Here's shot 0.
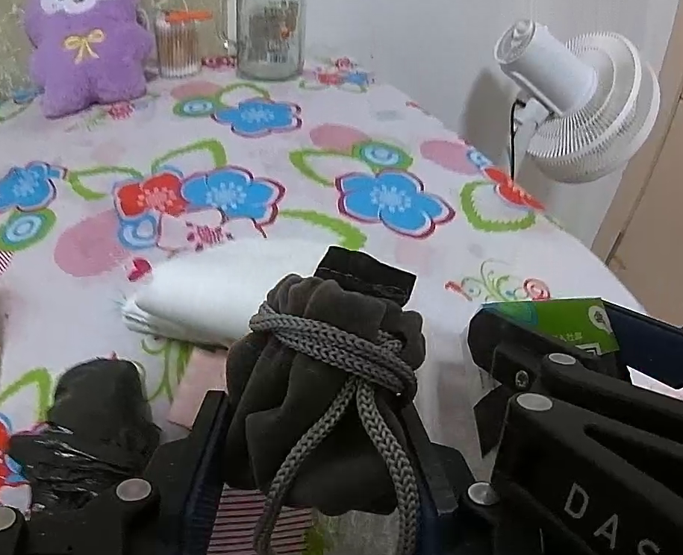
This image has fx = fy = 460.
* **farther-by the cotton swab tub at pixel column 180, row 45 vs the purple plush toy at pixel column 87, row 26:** 0.09 metres
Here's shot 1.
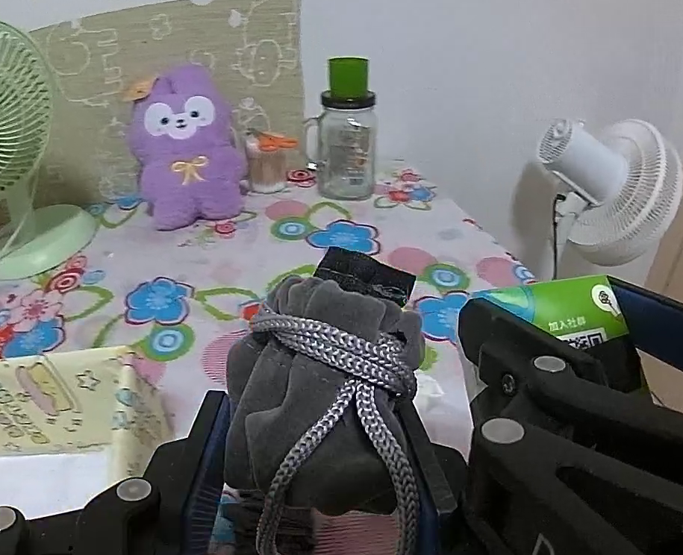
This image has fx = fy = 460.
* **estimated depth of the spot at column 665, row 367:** 1.14 metres
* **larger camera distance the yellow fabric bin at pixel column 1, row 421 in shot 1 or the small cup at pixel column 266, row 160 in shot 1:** the small cup
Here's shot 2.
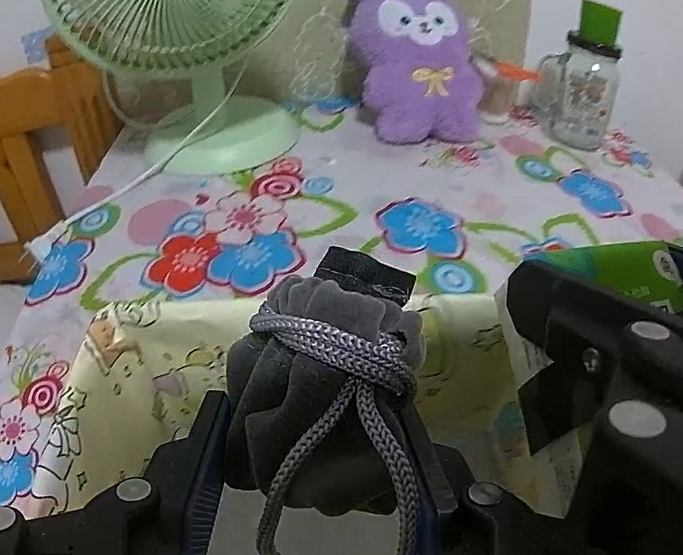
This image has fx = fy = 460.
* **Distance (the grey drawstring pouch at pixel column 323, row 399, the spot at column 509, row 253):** 0.30 metres
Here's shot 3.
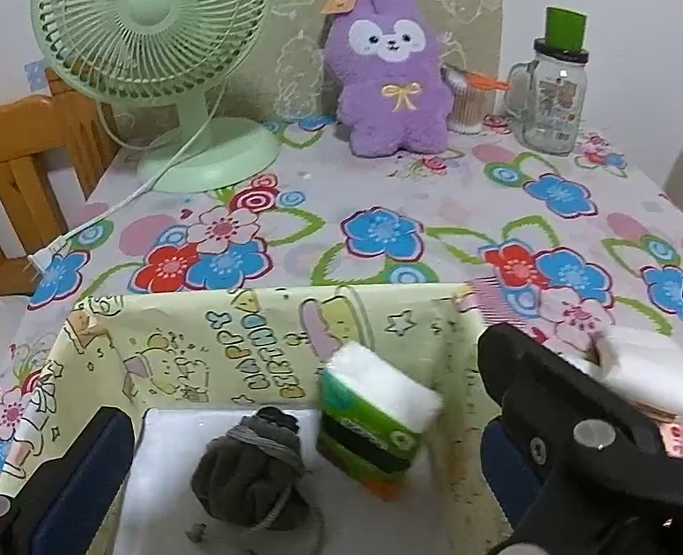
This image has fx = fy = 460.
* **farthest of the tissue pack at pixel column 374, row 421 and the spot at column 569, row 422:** the tissue pack at pixel column 374, row 421
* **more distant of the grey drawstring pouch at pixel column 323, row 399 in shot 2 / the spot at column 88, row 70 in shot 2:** the spot at column 88, row 70 in shot 2
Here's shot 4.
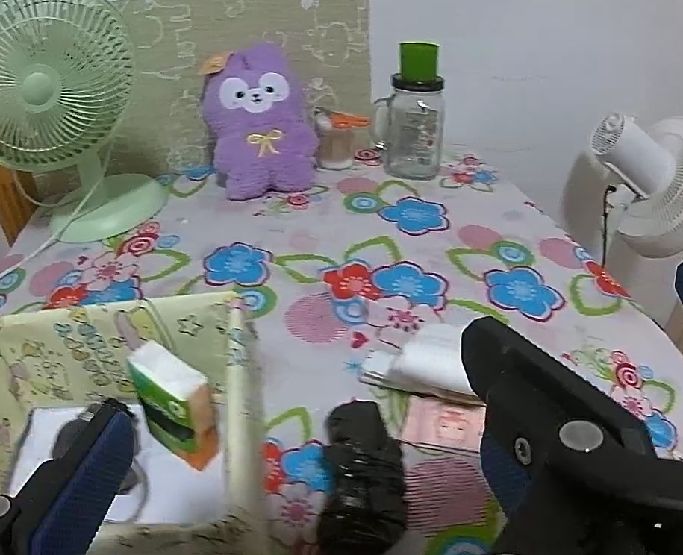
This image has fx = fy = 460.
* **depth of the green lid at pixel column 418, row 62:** 0.55 metres
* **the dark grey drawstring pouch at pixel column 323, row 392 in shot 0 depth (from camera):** 0.10 metres
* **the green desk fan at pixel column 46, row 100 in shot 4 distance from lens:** 0.37 metres
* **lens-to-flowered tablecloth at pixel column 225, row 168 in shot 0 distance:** 0.33 metres
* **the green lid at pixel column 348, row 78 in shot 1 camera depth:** 0.54 metres
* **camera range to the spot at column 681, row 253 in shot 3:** 0.39 metres
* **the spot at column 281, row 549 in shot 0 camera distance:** 0.14 metres
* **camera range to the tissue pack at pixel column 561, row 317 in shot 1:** 0.13 metres
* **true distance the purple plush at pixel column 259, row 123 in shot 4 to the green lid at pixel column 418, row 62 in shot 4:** 0.22 metres
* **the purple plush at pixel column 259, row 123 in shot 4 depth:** 0.56 metres
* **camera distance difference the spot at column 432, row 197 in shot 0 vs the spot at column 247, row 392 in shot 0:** 0.22 metres
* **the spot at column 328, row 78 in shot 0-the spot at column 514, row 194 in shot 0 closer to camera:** the spot at column 514, row 194 in shot 0
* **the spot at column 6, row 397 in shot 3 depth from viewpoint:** 0.27 metres
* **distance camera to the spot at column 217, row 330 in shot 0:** 0.17 metres
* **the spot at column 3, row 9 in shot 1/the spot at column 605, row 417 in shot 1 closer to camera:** the spot at column 605, row 417 in shot 1
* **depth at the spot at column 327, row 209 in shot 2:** 0.39 metres
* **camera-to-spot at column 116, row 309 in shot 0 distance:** 0.22 metres
